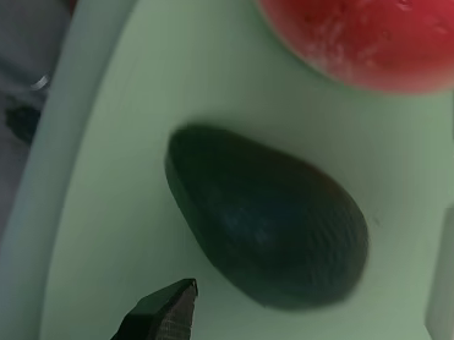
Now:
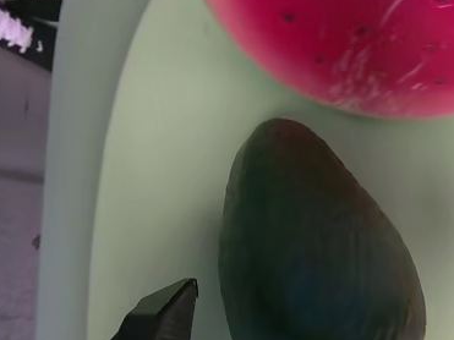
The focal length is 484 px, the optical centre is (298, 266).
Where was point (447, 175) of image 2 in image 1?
[374, 140]
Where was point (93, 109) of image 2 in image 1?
[116, 2]
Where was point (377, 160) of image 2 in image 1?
[327, 114]
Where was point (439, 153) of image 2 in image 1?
[372, 123]
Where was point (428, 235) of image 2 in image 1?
[351, 180]
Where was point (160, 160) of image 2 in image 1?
[162, 60]
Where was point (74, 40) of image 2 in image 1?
out of view
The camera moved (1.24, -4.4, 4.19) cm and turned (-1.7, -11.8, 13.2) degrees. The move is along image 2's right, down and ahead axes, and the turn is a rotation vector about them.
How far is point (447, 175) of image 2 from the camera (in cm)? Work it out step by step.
Match in image 1: (374, 140)
Lens distortion: small
With the camera's turn undone = (374, 140) rotated by (1.7, 11.8, -13.2) degrees = (446, 91)
Disparity in y = 91 - 175 = -84 px
Pixels from centre = 91 - 266 = -175 px
Depth = (focal length · move down - pixels from centre · move ahead) / disparity = (484 · (-4.4) - (-175) · 4.19) / (-84) = (-2129.6 - (-733.25)) / (-84) = -1396.35 / (-84) = 16.6 cm
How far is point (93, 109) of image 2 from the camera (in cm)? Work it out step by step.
Match in image 1: (116, 2)
Lens distortion: small
With the camera's turn undone = (116, 2) rotated by (1.7, 11.8, -13.2) degrees = (167, 36)
Disparity in x = 167 - 93 = 74 px
Pixels from centre = 167 - 298 = -131 px
Depth = (focal length · move right - pixels from centre · move ahead) / disparity = (484 · 1.24 - (-131) · 4.19) / 74 = (600.16 - (-548.89)) / 74 = 1149.05 / 74 = 15.5 cm
